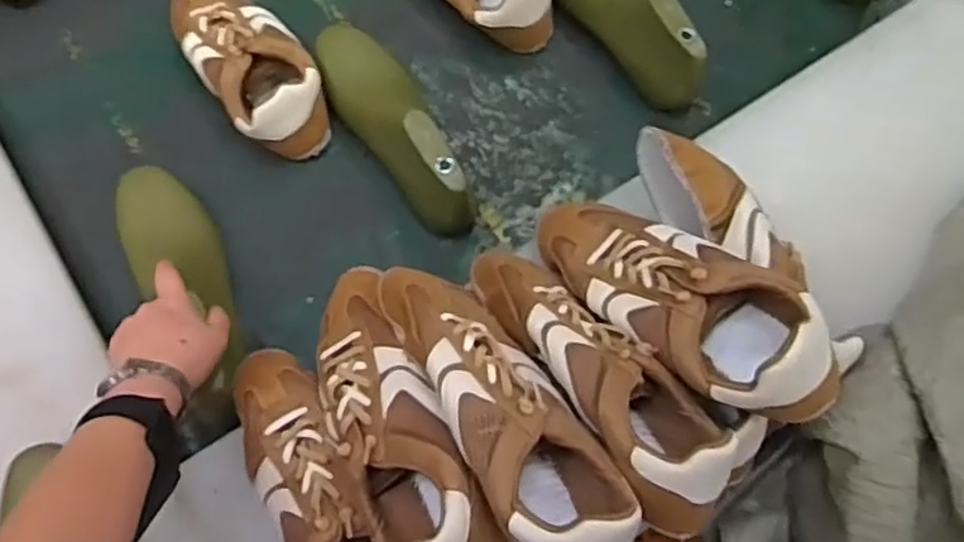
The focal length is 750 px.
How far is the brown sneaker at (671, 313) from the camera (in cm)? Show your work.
Edges: (536, 241), (840, 378)
Physical size across the view ≈ 25.3 cm
Apparent size = √((840 − 536)² + (378 − 241)²) = 333 px
Depth = focal length × physical size ÷ apparent size = 750 × 25.3 ÷ 333 = 57.0 cm
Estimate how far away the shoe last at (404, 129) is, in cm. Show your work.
Edges: (322, 30), (473, 226)
Physical size across the view ≈ 24.0 cm
Apparent size = √((473 − 322)² + (226 − 30)²) = 247 px
Depth = focal length × physical size ÷ apparent size = 750 × 24.0 ÷ 247 = 72.9 cm
